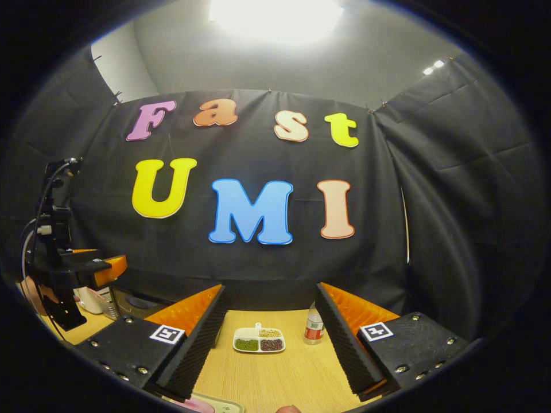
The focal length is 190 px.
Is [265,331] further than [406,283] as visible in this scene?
No

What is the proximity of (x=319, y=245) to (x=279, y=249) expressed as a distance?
0.575 ft

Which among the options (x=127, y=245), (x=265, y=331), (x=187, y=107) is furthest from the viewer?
(x=187, y=107)

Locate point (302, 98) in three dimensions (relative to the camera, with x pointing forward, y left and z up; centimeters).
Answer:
(92.1, -16.7, 73.6)

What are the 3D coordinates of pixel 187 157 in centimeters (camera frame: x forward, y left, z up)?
(72.0, 38.5, 25.0)

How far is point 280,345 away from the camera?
1.270 feet

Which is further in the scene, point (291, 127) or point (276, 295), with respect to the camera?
point (291, 127)

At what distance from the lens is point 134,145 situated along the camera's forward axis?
2.241 feet

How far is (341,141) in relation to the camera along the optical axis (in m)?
0.880

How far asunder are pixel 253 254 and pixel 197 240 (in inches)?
9.19

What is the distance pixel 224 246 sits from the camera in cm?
68.6

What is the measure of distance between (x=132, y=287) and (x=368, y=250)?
114.3cm

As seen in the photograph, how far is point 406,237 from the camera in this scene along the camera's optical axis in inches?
30.64

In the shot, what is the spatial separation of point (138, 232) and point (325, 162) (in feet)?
3.056

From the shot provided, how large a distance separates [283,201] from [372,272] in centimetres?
59.5

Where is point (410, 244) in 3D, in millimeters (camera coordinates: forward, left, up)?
(741, -702, -213)

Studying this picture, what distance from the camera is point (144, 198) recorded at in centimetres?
65.3

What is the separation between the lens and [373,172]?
864 mm

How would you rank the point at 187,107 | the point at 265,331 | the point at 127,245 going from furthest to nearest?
the point at 187,107
the point at 127,245
the point at 265,331

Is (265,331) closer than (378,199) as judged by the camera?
Yes

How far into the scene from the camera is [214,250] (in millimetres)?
677

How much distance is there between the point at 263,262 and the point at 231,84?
2.133 metres

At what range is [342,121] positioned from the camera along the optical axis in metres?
0.921
